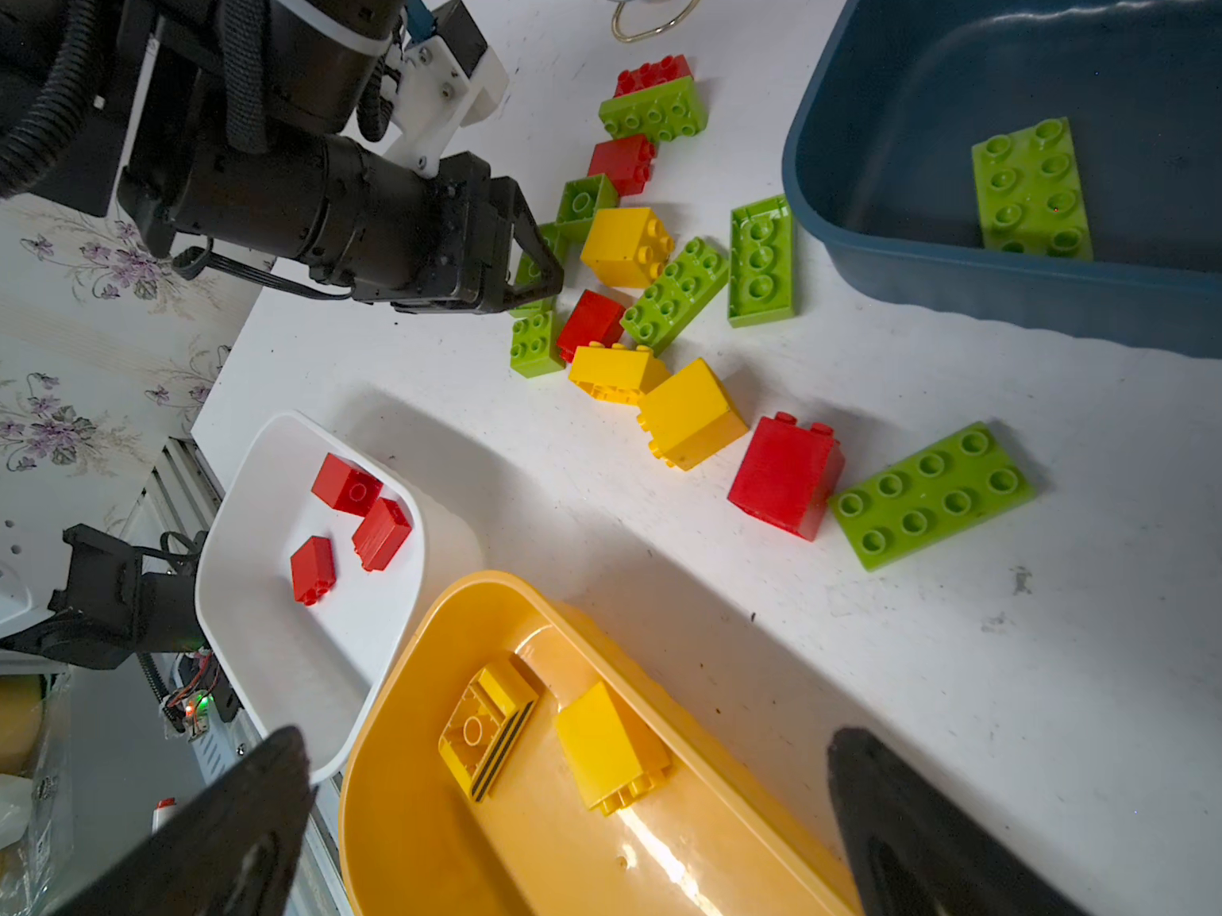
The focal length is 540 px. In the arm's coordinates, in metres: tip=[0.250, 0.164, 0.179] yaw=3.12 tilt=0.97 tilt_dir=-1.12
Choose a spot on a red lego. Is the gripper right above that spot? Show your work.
Red lego: pixel (795, 461)
Spot straight below the gripper: (782, 700)
Error right in the picture ≈ 0.025 m
Error up in the picture ≈ 0.087 m
Picture right, in the arm's axes = (cos(yaw), sin(yaw)) = (cos(3.12), sin(3.12)) = (-1.000, 0.022)
Picture up, in the arm's axes = (-sin(yaw), cos(yaw)) = (-0.022, -1.000)
Move = error right × picture right + error up × picture up = 0.025 × (-1.000, 0.022) + 0.087 × (-0.022, -1.000) = (-0.027, -0.086) m
Target = tip + move = (0.250, 0.164) + (-0.027, -0.086) = (0.223, 0.078) m
Distance to move = √((-0.027)² + (-0.086)²) = 0.090 m
Lined up (within 0.02 m)? 0.090 ≥ 0.02, so no
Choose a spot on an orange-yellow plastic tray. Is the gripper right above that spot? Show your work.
Orange-yellow plastic tray: pixel (705, 855)
Spot straight below the gripper: (782, 700)
Error right in the picture ≈ -0.040 m
Error up in the picture ≈ -0.058 m
Picture right, in the arm's axes = (cos(yaw), sin(yaw)) = (cos(3.12), sin(3.12)) = (-1.000, 0.022)
Picture up, in the arm's axes = (-sin(yaw), cos(yaw)) = (-0.022, -1.000)
Move = error right × picture right + error up × picture up = -0.040 × (-1.000, 0.022) + (-0.058) × (-0.022, -1.000) = (0.041, 0.057) m
Target = tip + move = (0.250, 0.164) + (0.041, 0.057) = (0.291, 0.221) m
Distance to move = √(0.041² + 0.057²) = 0.070 m
Lined up (within 0.02 m)? 0.070 ≥ 0.02, so no
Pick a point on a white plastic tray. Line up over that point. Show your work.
White plastic tray: pixel (308, 663)
Spot straight below the gripper: (782, 700)
Error right in the picture ≈ -0.327 m
Error up in the picture ≈ 0.017 m
Picture right, in the arm's axes = (cos(yaw), sin(yaw)) = (cos(3.12), sin(3.12)) = (-1.000, 0.022)
Picture up, in the arm's axes = (-sin(yaw), cos(yaw)) = (-0.022, -1.000)
Move = error right × picture right + error up × picture up = -0.327 × (-1.000, 0.022) + 0.017 × (-0.022, -1.000) = (0.327, -0.024) m
Target = tip + move = (0.250, 0.164) + (0.327, -0.024) = (0.577, 0.140) m
Distance to move = √(0.327² + (-0.024)²) = 0.328 m
Already lined up (within 0.02 m)? 0.328 ≥ 0.02, so no
